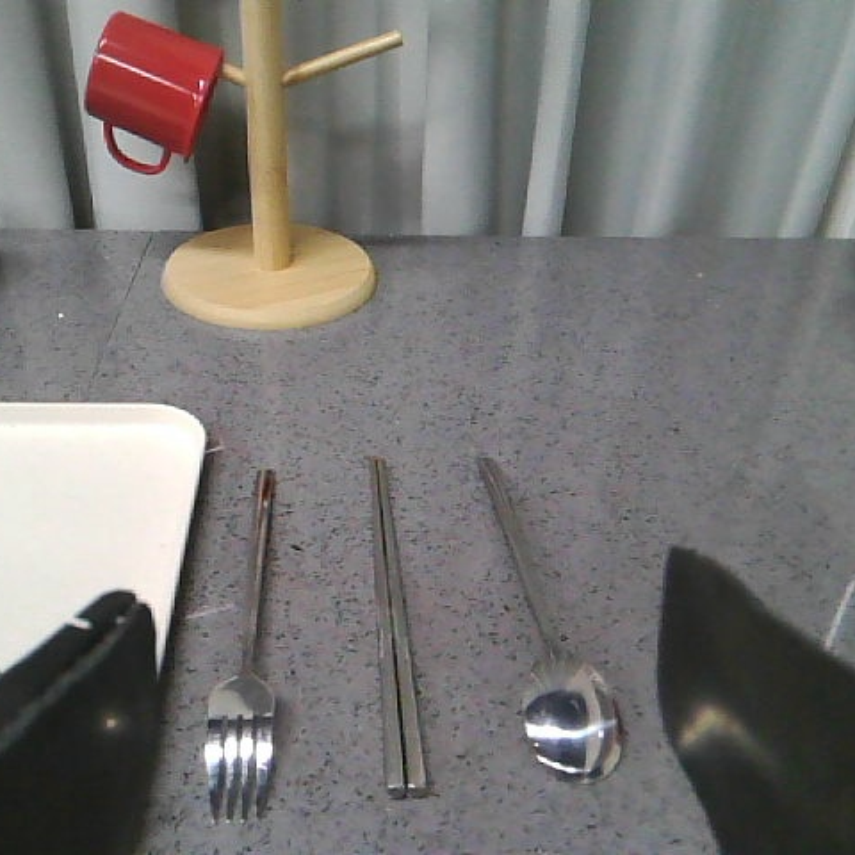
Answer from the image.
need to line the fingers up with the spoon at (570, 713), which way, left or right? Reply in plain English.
Right, that's it.
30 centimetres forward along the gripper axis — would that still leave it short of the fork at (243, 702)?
No
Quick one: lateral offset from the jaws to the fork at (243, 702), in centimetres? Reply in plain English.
Estimate: 6.1 centimetres left.
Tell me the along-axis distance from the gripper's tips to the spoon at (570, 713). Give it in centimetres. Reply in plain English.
It's 17.4 centimetres.
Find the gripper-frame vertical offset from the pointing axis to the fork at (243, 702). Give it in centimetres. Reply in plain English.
I'd say 14.4 centimetres down.
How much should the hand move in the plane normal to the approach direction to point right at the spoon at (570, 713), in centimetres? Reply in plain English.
Shift 6.1 centimetres right and 15.4 centimetres down.
